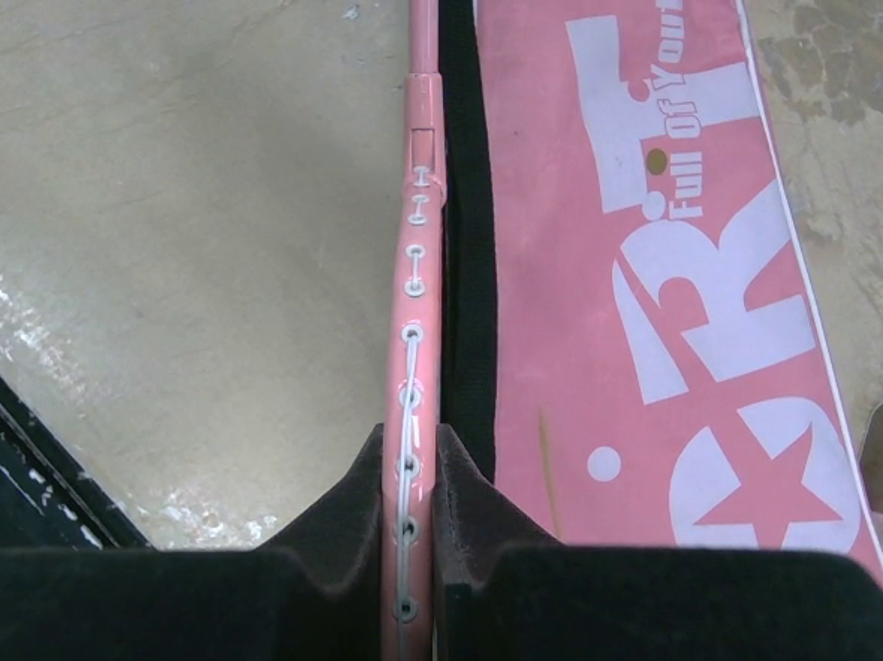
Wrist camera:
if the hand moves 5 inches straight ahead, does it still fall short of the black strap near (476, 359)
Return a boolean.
false
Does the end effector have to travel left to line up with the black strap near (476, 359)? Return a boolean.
false
